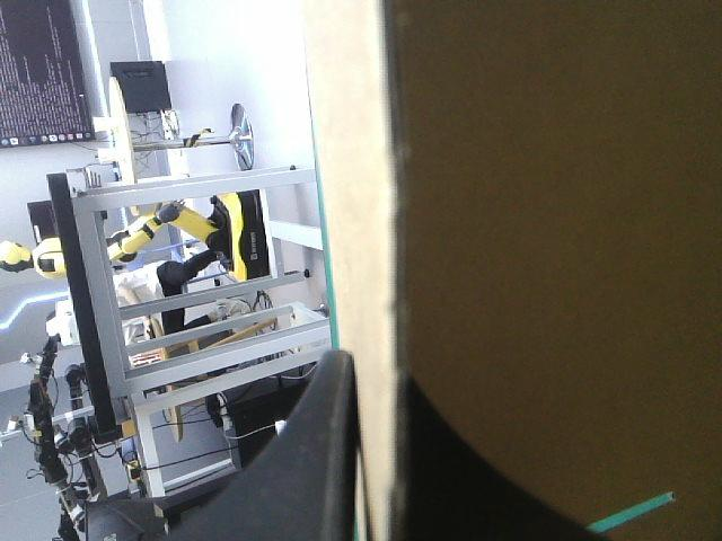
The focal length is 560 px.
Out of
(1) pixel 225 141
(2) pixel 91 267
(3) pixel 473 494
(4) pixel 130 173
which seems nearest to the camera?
(3) pixel 473 494

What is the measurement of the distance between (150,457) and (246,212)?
166.8cm

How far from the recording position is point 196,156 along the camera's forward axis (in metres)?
4.020

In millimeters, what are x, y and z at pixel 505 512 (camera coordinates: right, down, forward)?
(16, 30, 62)

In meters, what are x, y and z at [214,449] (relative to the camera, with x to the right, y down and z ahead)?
(-0.572, 0.833, 2.262)

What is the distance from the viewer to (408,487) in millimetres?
69

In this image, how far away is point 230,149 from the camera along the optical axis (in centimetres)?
346.5

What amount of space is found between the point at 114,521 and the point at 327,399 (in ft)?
5.500

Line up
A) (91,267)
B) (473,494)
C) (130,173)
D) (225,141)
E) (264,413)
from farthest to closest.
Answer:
(225,141)
(130,173)
(264,413)
(91,267)
(473,494)

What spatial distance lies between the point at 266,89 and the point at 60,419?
177.3 cm

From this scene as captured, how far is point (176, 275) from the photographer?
3150mm

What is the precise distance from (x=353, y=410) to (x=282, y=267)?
3051 millimetres

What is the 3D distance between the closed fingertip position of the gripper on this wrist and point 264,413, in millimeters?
2205

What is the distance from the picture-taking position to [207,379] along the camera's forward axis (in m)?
1.958

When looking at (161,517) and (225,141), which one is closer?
(161,517)

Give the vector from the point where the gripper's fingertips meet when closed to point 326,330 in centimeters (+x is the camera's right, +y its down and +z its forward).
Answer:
(-11.4, 29.3, 193.1)

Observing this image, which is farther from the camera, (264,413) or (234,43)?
(234,43)

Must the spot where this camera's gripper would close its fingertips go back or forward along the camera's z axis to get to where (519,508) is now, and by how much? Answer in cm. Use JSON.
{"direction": "back", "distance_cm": 5.7}

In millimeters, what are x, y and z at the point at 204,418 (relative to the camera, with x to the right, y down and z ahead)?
(-654, 758, 2411)

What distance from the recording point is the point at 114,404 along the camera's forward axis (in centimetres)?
158.2

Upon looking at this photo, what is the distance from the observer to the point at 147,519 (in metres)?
1.483

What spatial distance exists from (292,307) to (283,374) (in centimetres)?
63.1

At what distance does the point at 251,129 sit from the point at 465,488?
10.495 feet

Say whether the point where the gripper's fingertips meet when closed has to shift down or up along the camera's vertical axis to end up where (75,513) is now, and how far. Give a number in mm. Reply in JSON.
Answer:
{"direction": "down", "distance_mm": 783}

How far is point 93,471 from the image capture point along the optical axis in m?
1.760

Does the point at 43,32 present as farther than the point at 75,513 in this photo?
Yes

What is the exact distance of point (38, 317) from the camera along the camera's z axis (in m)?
3.975
